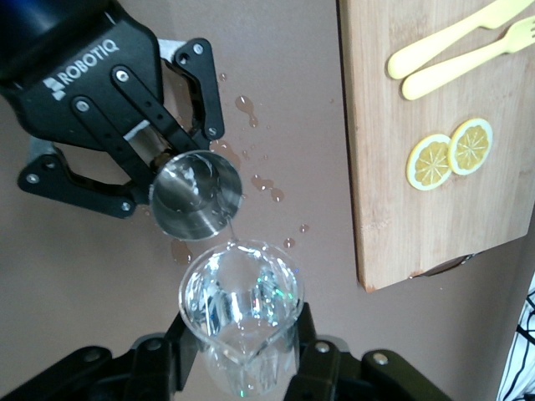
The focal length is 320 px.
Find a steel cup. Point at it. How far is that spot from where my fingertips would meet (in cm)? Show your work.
Where the fingertips would meet: at (248, 319), depth: about 16.4 cm
Steel cup: at (196, 195), depth: about 15.7 cm
Forward = object depth - fingertip depth = 15.7 - 16.4 = -0.7 cm
Right of the fingertips: about -2.4 cm
Down from the fingertips: about -6.3 cm
Distance = sqrt(forward^2 + right^2 + down^2) = sqrt((-0.7)^2 + (-2.4)^2 + (-6.3)^2) = 6.8 cm
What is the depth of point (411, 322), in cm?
45.7
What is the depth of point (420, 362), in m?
0.50
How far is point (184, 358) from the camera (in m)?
0.13
